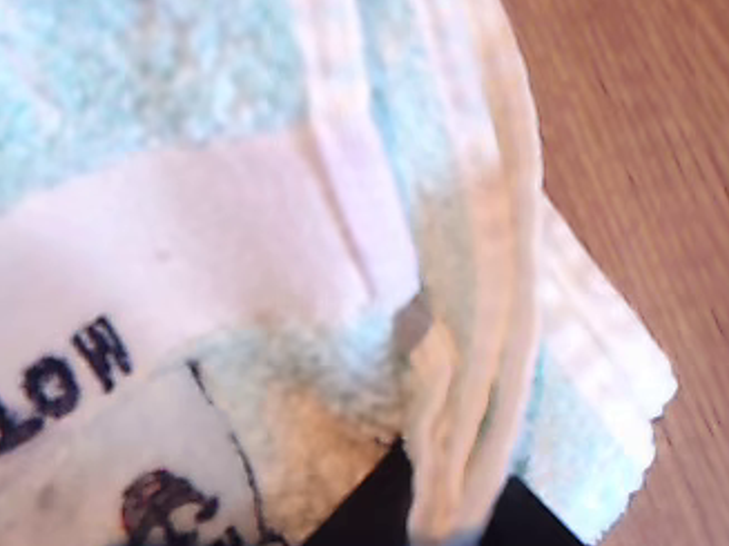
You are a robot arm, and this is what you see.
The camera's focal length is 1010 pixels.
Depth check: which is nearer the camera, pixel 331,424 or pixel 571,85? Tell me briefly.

Pixel 331,424 and pixel 571,85 differ in depth, and the closer of them is pixel 331,424.

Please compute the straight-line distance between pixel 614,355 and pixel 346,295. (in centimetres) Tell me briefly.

The straight-line distance between pixel 614,355 and pixel 346,295 is 4.8 cm.

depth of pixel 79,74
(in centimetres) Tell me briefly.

The z-distance from the camera to pixel 79,74 is 10.3 cm.

